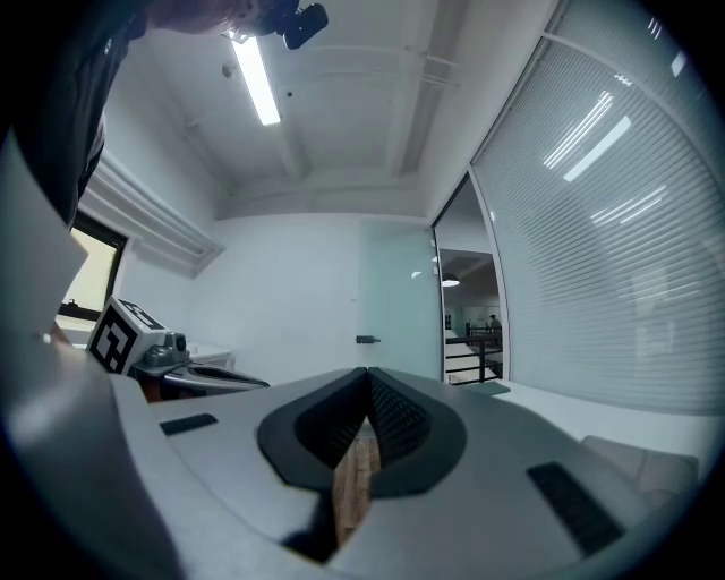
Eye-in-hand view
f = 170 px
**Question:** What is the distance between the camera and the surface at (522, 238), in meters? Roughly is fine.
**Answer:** 0.69 m

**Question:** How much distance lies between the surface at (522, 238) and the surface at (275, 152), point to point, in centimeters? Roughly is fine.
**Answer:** 291 cm

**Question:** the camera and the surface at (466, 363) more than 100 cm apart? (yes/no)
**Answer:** yes

